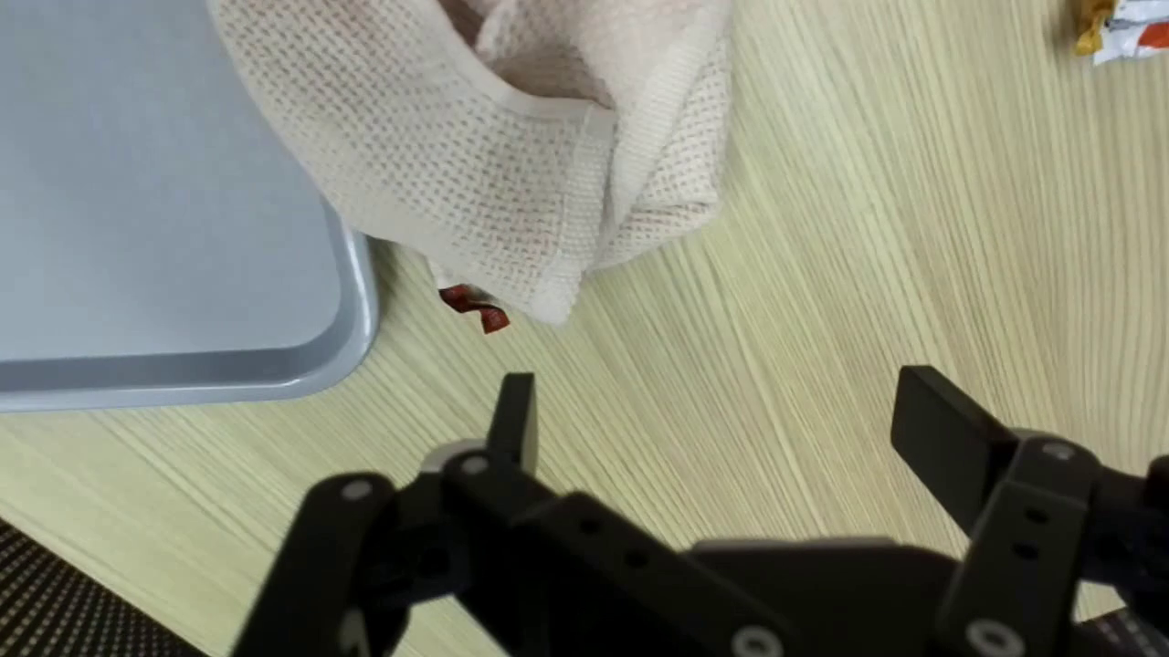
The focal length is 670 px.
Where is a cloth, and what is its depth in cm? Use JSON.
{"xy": [500, 126], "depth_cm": 22.0}
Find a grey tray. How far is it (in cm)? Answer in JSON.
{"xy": [188, 295], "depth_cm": 30.8}
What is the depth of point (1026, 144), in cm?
30.1
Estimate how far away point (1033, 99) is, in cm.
29.1
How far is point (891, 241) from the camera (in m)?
0.32
